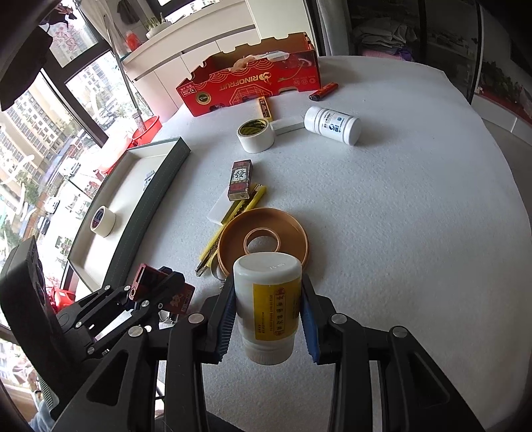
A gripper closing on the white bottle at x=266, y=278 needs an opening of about 1.2 in.
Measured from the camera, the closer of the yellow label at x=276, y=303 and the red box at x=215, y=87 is the yellow label.
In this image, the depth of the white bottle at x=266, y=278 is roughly 3.5 in.
